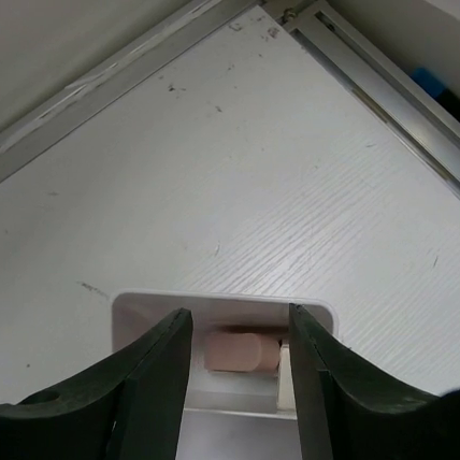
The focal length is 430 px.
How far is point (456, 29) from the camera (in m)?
0.314
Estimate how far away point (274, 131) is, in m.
0.348
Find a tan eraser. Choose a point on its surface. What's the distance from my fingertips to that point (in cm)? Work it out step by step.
Where the fingertips would meet: pixel (239, 316), depth ~ 14.9 cm
Tan eraser: pixel (229, 351), depth ~ 25.5 cm
Forward = object depth - fingertip depth = 25.5 - 14.9 = 10.6 cm
Right of the fingertips ~ -1.0 cm
Down from the fingertips ~ 3.5 cm
Total distance = sqrt(forward**2 + right**2 + down**2) = sqrt(10.6**2 + (-1.0)**2 + 3.5**2) = 11.2 cm
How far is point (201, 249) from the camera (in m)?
0.323
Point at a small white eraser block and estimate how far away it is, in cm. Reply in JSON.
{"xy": [285, 397], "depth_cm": 20.1}
